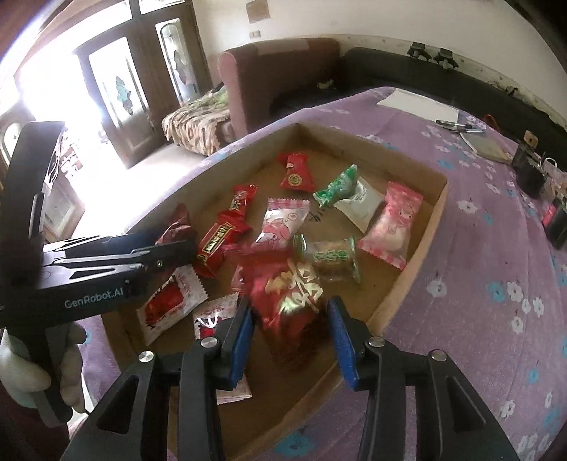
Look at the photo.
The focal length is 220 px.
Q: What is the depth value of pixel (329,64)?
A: Roughly 1179 millimeters.
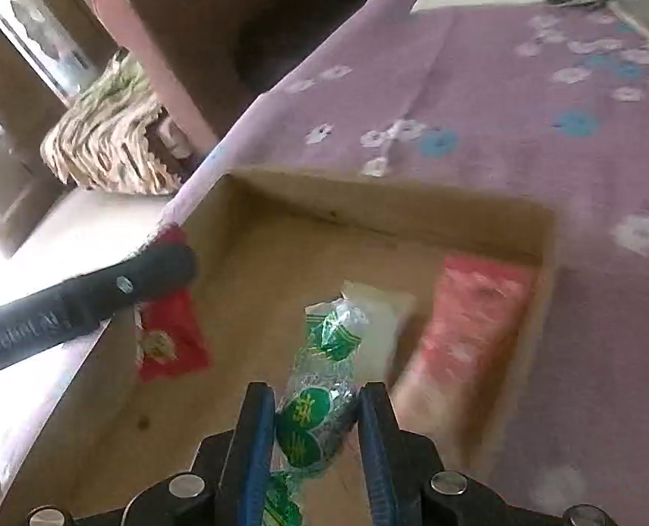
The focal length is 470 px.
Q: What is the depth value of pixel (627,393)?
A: Roughly 149 millimeters.
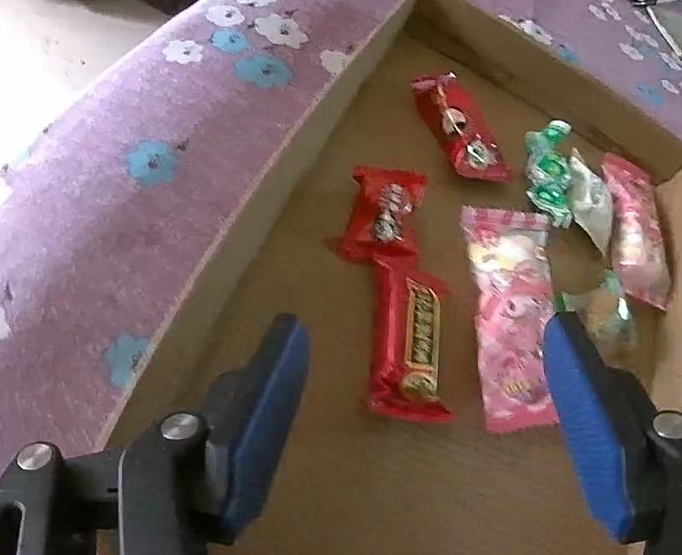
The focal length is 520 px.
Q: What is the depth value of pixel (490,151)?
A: Roughly 238 millimeters.
